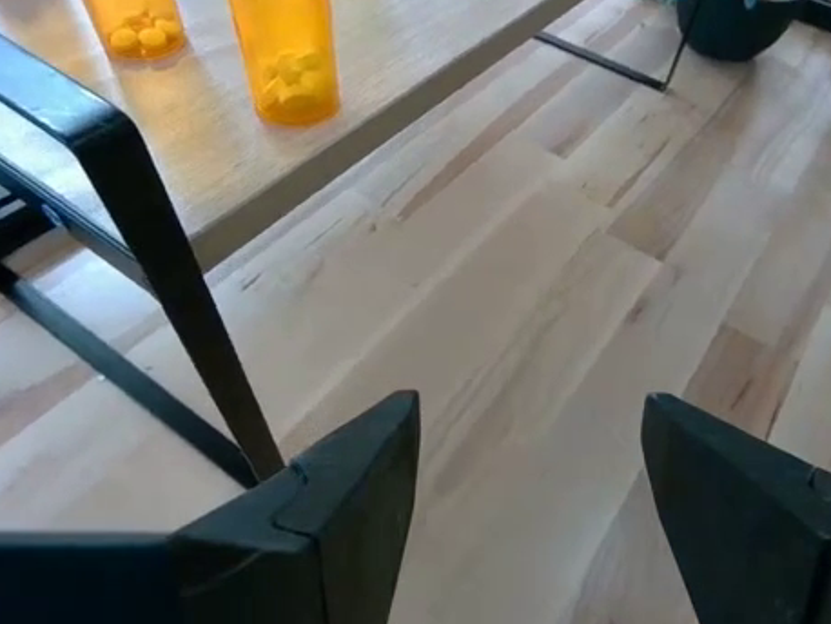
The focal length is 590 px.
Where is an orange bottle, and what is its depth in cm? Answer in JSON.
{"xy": [293, 71], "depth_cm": 14.7}
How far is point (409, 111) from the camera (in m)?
0.17
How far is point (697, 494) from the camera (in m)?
0.09
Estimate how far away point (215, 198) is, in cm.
13.5
